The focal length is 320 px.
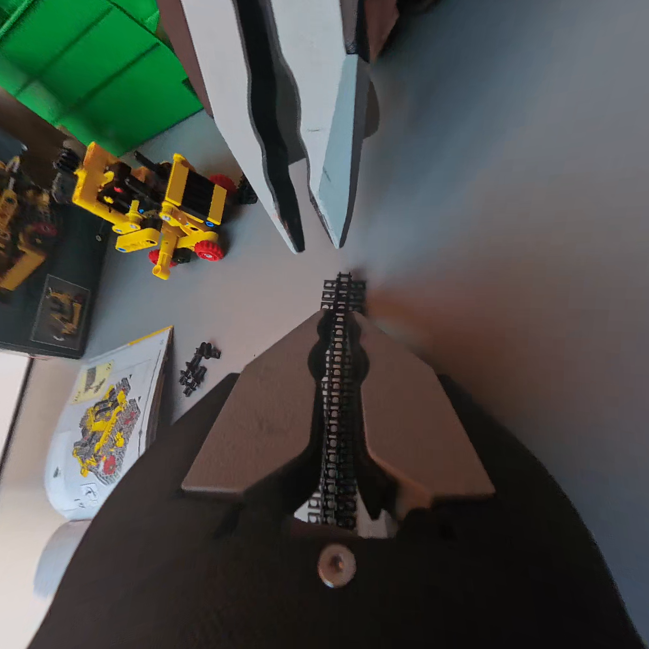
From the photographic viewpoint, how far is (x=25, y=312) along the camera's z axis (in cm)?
24.3

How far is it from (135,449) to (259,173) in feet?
0.551

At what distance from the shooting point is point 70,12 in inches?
8.67

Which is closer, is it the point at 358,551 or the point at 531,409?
the point at 358,551

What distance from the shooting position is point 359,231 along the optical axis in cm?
17.5

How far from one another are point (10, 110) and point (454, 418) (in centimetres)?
35.4

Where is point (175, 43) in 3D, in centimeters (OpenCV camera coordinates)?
(-6.0, -11.4, 14.1)

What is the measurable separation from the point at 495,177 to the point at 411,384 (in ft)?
0.379

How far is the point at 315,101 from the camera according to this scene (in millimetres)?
119

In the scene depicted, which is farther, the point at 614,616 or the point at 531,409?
the point at 531,409

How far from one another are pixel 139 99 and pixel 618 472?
384 mm

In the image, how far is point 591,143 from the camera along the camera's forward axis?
130mm

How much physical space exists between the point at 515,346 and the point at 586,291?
3.2 cm

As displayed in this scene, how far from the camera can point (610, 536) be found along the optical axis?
0.093 meters

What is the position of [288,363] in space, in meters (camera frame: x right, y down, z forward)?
(-0.011, 0.013, 0.099)

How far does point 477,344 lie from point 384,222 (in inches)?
3.15

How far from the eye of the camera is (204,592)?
0.045 meters

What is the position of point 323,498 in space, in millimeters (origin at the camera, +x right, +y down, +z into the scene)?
(0, 75, 132)

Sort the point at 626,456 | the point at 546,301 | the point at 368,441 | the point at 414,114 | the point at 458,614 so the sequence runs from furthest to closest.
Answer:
1. the point at 414,114
2. the point at 546,301
3. the point at 626,456
4. the point at 368,441
5. the point at 458,614

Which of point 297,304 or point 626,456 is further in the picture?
point 297,304

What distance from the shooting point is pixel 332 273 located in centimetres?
17.6

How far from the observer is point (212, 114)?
0.144 meters

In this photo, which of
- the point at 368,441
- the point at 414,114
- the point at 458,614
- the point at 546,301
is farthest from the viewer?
the point at 414,114
